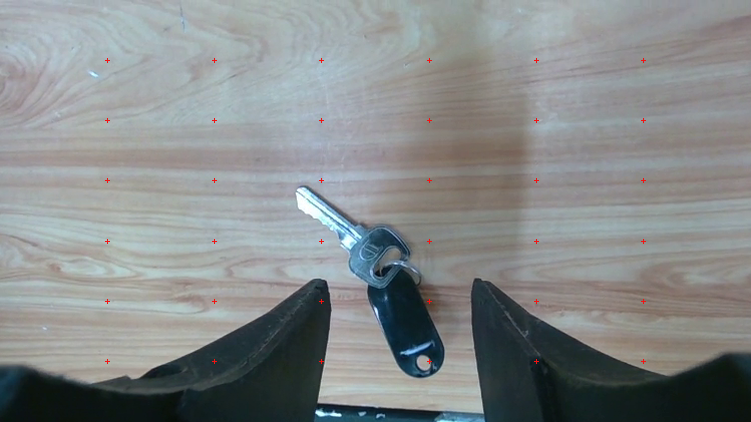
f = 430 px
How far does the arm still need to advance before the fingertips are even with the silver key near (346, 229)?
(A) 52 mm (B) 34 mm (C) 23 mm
B
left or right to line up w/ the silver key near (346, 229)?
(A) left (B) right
A
